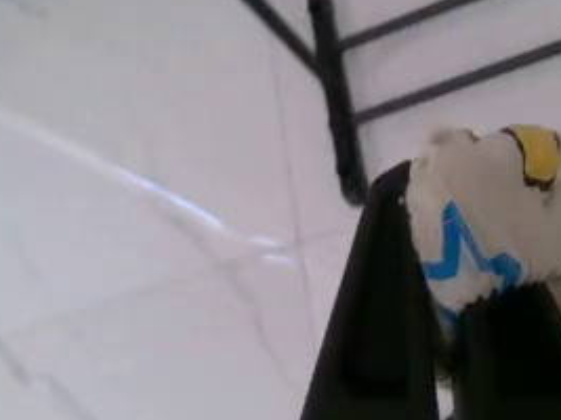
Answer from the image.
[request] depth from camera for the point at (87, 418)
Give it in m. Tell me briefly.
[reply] The camera sees the point at (87, 418) at a depth of 1.16 m.
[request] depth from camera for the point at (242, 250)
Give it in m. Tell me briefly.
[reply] The camera sees the point at (242, 250) at a depth of 1.12 m.
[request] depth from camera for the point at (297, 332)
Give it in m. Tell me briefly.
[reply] The camera sees the point at (297, 332) at a depth of 1.03 m.
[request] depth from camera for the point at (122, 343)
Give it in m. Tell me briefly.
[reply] The camera sees the point at (122, 343) at a depth of 1.17 m.
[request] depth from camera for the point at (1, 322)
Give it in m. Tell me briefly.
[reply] The camera sees the point at (1, 322) at a depth of 1.32 m.
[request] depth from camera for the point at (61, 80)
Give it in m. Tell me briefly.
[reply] The camera sees the point at (61, 80) at a depth of 1.44 m.
